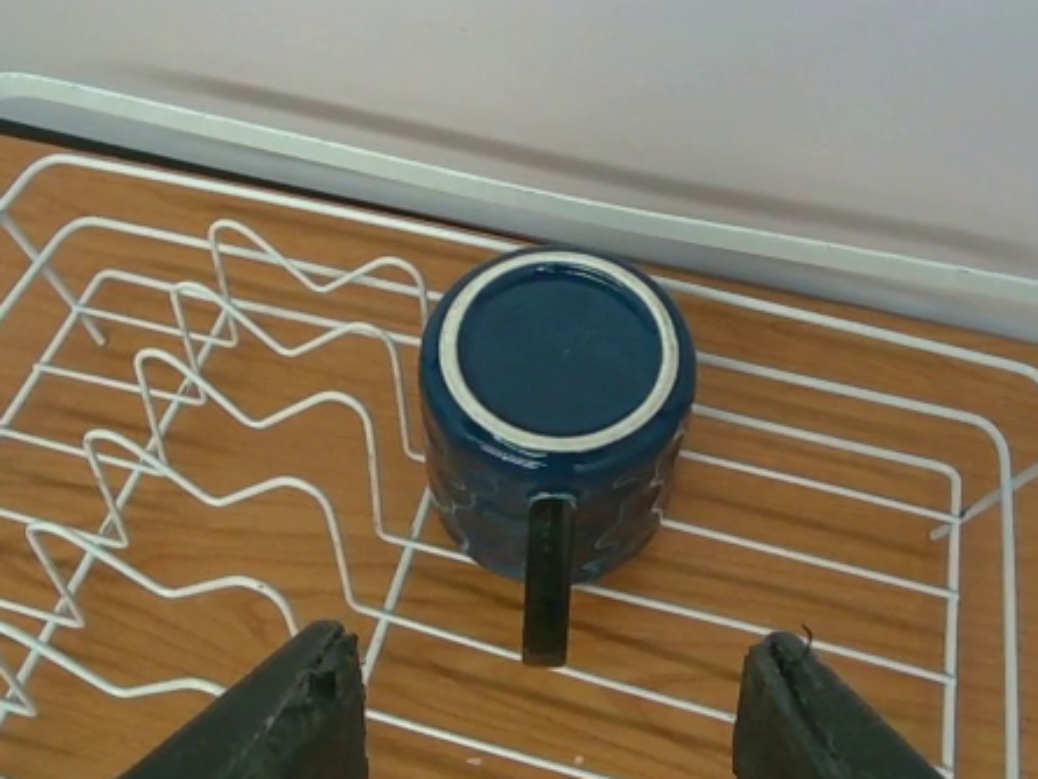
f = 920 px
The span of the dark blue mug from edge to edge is 0.08 m.
